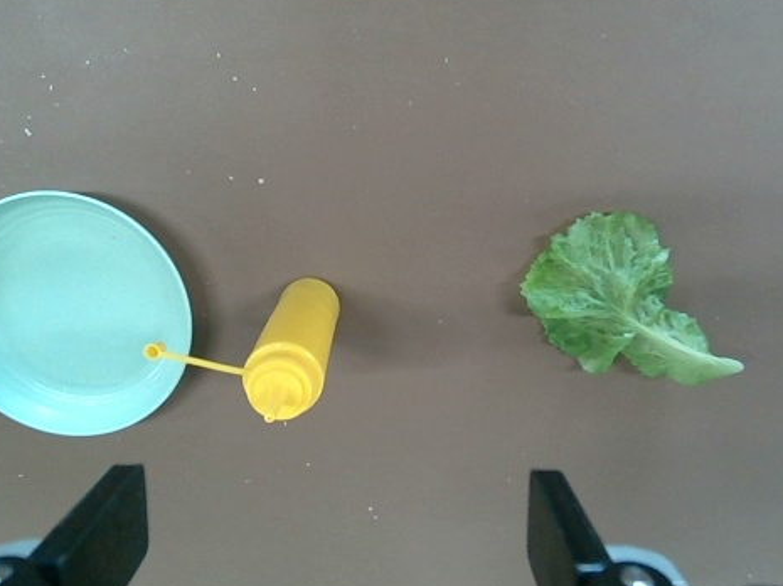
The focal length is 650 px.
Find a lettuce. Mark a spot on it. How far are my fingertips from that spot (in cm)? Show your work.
Where the fingertips would meet: at (343, 484), depth: about 16.4 cm
Lettuce: at (610, 293), depth: about 48.9 cm
Ahead = object depth - fingertip depth = 48.9 - 16.4 = 32.5 cm
Right of the fingertips: about 17.9 cm
Down from the fingertips: about -2.5 cm
Straight-line distance = sqrt(ahead^2 + right^2 + down^2) = sqrt(32.5^2 + 17.9^2 + (-2.5)^2) = 37.2 cm
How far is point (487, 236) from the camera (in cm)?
50.1
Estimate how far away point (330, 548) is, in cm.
56.9
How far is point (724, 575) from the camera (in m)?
0.567
